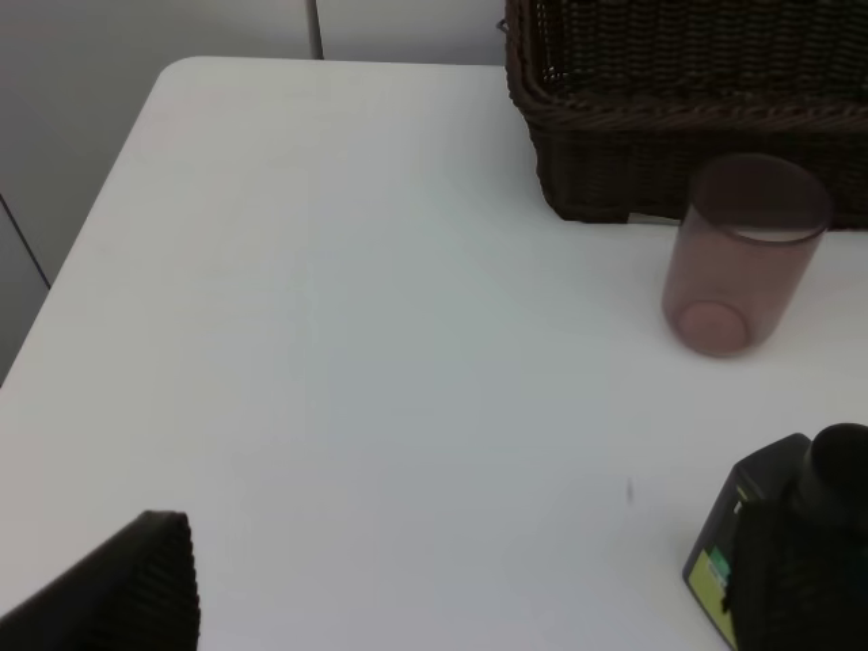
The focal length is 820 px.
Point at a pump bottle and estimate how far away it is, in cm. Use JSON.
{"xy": [769, 475], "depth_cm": 29.9}
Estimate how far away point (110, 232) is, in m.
0.524
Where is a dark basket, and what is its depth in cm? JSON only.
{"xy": [691, 107], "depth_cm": 45.0}
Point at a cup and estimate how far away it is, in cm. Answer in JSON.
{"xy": [739, 258], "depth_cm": 39.4}
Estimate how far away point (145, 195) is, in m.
0.546
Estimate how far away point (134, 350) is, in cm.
46.3
